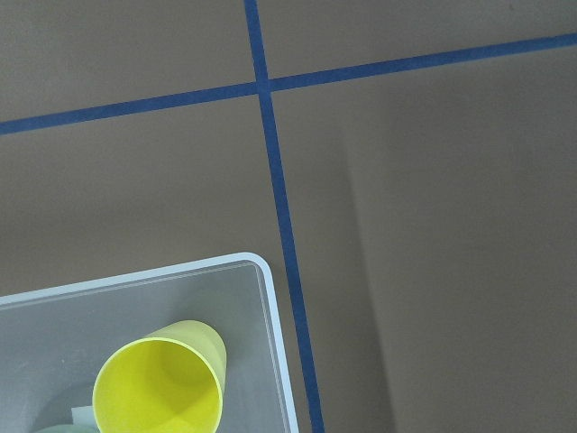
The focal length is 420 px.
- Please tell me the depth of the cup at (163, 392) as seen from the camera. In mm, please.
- Approximately 312 mm.
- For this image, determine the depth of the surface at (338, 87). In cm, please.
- Approximately 32.9 cm.
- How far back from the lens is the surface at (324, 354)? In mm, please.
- Approximately 332 mm.
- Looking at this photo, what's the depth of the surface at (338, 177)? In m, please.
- Approximately 0.330 m.
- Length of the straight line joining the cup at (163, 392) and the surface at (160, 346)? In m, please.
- Approximately 0.034 m.
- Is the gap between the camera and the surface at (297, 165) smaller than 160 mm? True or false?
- False.
